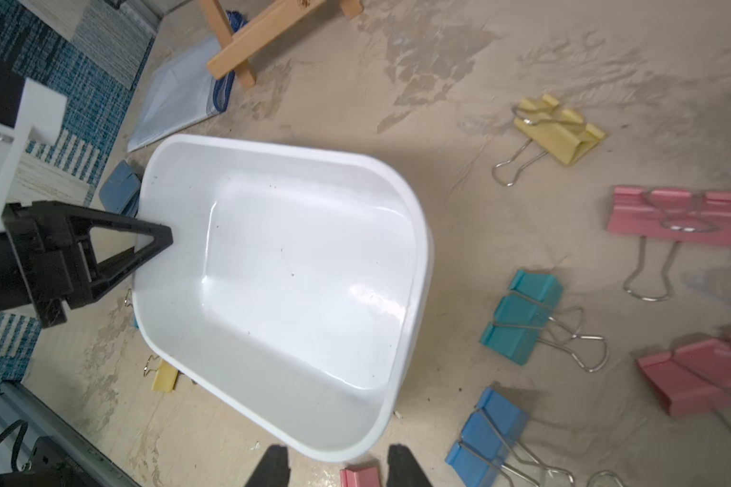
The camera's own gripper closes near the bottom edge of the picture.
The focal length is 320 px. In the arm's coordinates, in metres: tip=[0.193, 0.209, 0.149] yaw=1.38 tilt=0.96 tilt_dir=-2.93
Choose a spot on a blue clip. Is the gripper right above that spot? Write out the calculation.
Blue clip: at (480, 451)
Going straight down, the gripper lands at: (441, 445)
Gap right in the picture ≈ 0.025 m
Gap up in the picture ≈ -0.002 m
Picture right, in the arm's axes = (cos(yaw), sin(yaw)) = (cos(1.38), sin(1.38)) = (0.190, 0.982)
Picture up, in the arm's axes = (-sin(yaw), cos(yaw)) = (-0.982, 0.190)
Move = gap right · picture right + gap up · picture up = 0.025 · (0.190, 0.982) + (-0.002) · (-0.982, 0.190) = (0.007, 0.024) m
New position = tip + move = (0.193, 0.209) + (0.007, 0.024) = (0.200, 0.233) m
Length of the move = √(0.007² + 0.024²) = 0.025 m
Lined up (within 0.02 m)? 0.025 ≥ 0.02, so no
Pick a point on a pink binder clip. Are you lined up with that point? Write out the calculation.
Pink binder clip: at (706, 217)
Going straight down, the gripper lands at: (441, 445)
Gap right in the picture ≈ 0.145 m
Gap up in the picture ≈ 0.101 m
Picture right, in the arm's axes = (cos(yaw), sin(yaw)) = (cos(1.38), sin(1.38)) = (0.190, 0.982)
Picture up, in the arm's axes = (-sin(yaw), cos(yaw)) = (-0.982, 0.190)
Move = gap right · picture right + gap up · picture up = 0.145 · (0.190, 0.982) + 0.101 · (-0.982, 0.190) = (-0.072, 0.162) m
New position = tip + move = (0.193, 0.209) + (-0.072, 0.162) = (0.121, 0.371) m
Length of the move = √((-0.072)² + 0.162²) = 0.177 m
Lined up (within 0.02 m)? 0.177 ≥ 0.02, so no
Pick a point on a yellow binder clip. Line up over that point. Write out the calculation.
Yellow binder clip: at (557, 128)
Going straight down, the gripper lands at: (441, 445)
Gap right in the picture ≈ 0.100 m
Gap up in the picture ≈ 0.179 m
Picture right, in the arm's axes = (cos(yaw), sin(yaw)) = (cos(1.38), sin(1.38)) = (0.190, 0.982)
Picture up, in the arm's axes = (-sin(yaw), cos(yaw)) = (-0.982, 0.190)
Move = gap right · picture right + gap up · picture up = 0.100 · (0.190, 0.982) + 0.179 · (-0.982, 0.190) = (-0.157, 0.132) m
New position = tip + move = (0.193, 0.209) + (-0.157, 0.132) = (0.036, 0.341) m
Length of the move = √((-0.157)² + 0.132²) = 0.205 m
Lined up before the move (within 0.02 m)? 0.205 ≥ 0.02, so no
